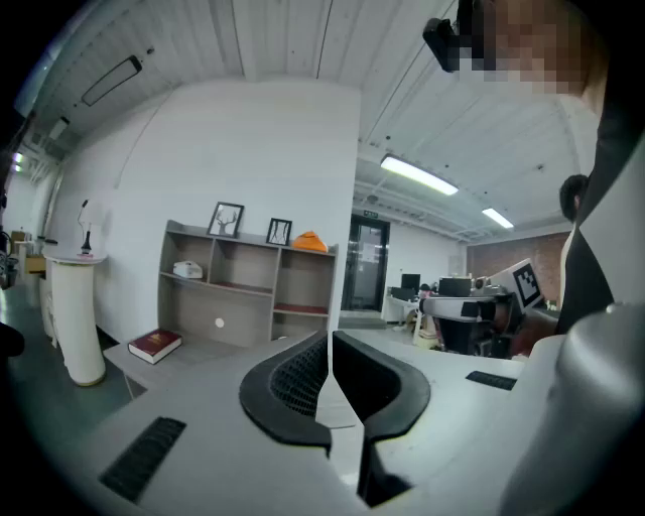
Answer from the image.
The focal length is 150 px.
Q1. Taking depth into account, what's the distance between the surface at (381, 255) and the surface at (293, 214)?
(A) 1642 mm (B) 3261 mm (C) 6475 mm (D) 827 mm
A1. B

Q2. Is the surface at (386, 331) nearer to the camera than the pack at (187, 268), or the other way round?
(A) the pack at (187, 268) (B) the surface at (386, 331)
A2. A

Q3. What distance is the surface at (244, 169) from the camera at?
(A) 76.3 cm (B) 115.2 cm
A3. A

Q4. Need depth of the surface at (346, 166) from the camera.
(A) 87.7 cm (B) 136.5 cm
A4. A

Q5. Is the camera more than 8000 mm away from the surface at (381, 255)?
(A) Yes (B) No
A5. B

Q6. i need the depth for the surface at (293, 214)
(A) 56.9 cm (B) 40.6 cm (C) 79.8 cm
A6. C

